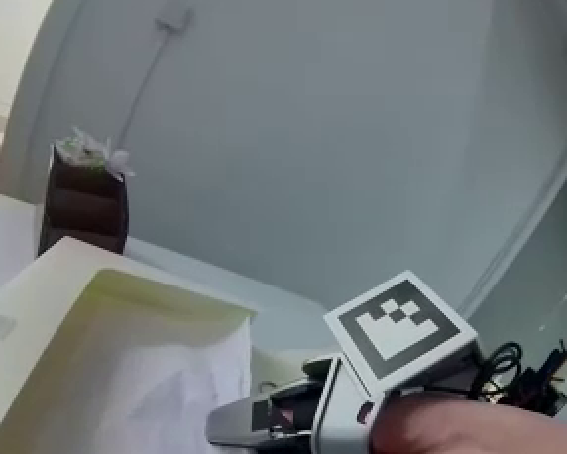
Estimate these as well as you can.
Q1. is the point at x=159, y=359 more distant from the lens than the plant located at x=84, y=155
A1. no

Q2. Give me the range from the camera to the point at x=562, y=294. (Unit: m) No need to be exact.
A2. 2.18

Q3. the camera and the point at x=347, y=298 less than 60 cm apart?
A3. no

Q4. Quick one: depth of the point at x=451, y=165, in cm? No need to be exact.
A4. 127

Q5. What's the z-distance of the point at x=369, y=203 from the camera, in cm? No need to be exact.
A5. 123

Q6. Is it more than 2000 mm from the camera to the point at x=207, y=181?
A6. no

